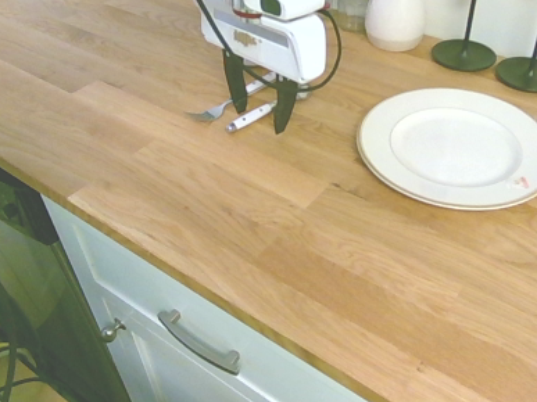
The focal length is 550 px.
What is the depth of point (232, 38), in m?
0.70
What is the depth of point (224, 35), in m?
0.71
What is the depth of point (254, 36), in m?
0.67
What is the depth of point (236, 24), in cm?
69.1
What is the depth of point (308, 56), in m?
0.63
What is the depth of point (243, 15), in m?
0.65
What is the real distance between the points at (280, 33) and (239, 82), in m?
0.14
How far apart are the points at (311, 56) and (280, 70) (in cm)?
5.1
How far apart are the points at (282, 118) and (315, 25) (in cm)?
14.0
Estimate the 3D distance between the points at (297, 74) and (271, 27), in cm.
6.4
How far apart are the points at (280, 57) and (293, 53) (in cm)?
2.4
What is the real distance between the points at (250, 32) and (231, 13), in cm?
4.1
